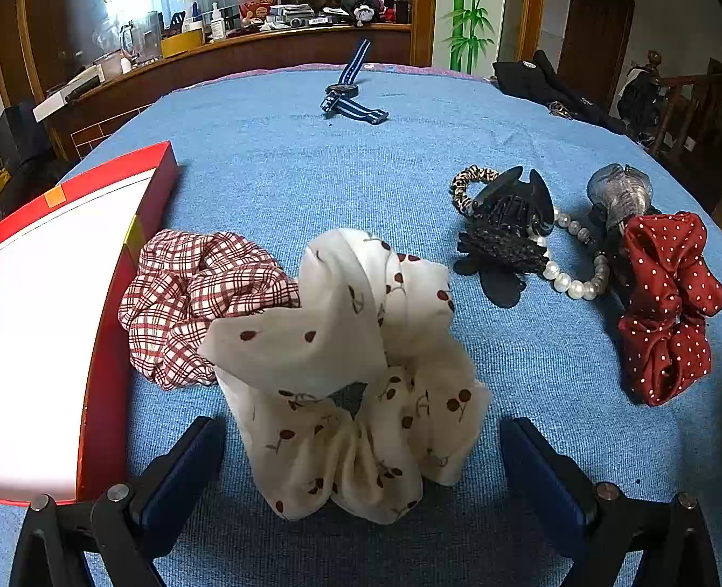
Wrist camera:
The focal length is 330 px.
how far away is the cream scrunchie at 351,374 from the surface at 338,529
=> 2.2 inches
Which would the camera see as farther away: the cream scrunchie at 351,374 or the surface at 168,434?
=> the surface at 168,434
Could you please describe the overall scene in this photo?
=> A table covered with a blue cloth holds several hair accessories, including fabric scrunchies, a black claw clip and a band of pearl-like beads. A white board or box with a red border sits at the left, and two dark gripper fingers reach in from the bottom. In the background there is a cluttered wooden counter and a picture of green bamboo.
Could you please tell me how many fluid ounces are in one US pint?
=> 16 US fluid ounces
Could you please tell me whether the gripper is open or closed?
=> It is open.
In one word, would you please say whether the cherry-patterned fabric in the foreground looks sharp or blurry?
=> Sharp
